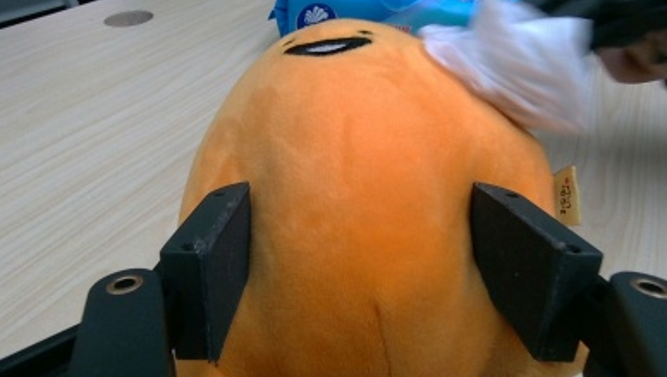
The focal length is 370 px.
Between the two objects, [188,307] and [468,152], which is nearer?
[188,307]

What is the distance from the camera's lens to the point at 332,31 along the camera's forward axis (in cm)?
11.9

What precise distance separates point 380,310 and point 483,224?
0.104ft

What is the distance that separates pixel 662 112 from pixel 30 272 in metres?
0.40

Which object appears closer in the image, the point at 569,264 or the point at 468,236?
the point at 569,264

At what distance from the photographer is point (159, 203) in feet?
0.64

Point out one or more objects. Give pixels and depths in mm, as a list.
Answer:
- plush (367,191): 85 mm

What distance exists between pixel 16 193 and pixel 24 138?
57 mm

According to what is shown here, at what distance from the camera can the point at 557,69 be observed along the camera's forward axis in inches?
4.56

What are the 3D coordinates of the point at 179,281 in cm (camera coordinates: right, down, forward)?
(-2.7, 1.6, 6.5)

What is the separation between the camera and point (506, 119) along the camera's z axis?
106 millimetres

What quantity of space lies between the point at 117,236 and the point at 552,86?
19.3 centimetres

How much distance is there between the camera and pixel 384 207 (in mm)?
85

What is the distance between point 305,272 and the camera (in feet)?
0.27

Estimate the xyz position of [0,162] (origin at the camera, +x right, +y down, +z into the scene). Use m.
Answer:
(-0.200, -0.016, 0.218)

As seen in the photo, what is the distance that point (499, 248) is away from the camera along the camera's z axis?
83 millimetres

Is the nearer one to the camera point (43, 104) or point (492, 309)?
point (492, 309)

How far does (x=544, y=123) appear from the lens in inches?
4.22
